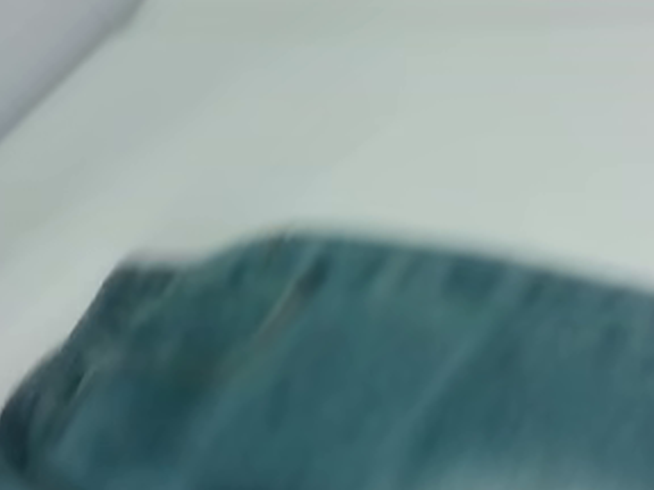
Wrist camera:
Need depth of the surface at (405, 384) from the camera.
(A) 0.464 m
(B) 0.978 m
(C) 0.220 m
(A) 0.464 m
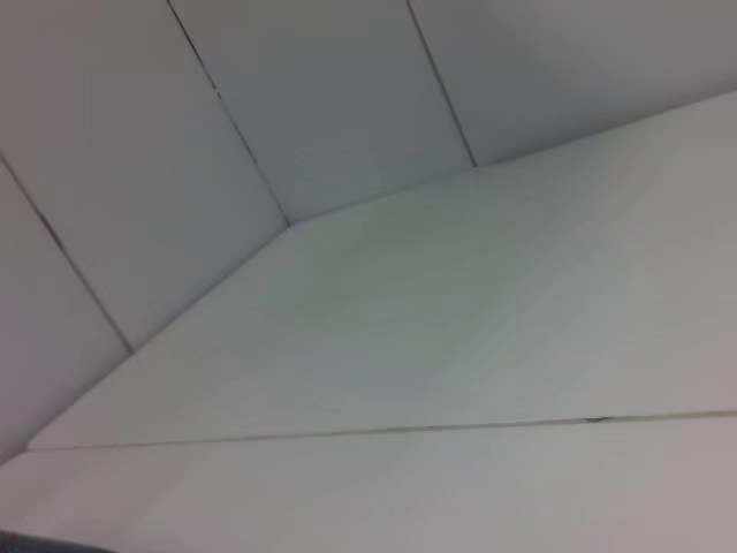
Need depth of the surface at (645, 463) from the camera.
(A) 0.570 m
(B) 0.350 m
(B) 0.350 m
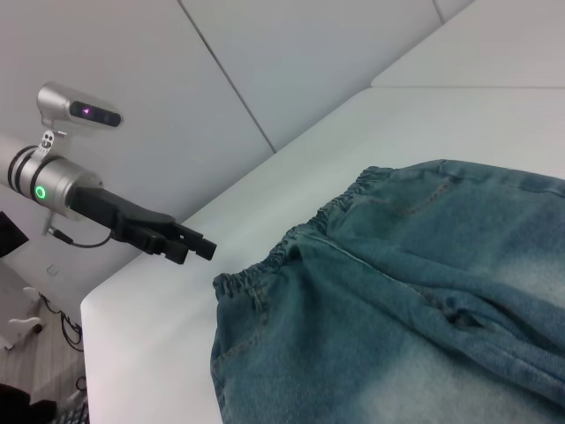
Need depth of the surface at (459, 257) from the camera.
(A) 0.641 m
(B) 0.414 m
(B) 0.414 m
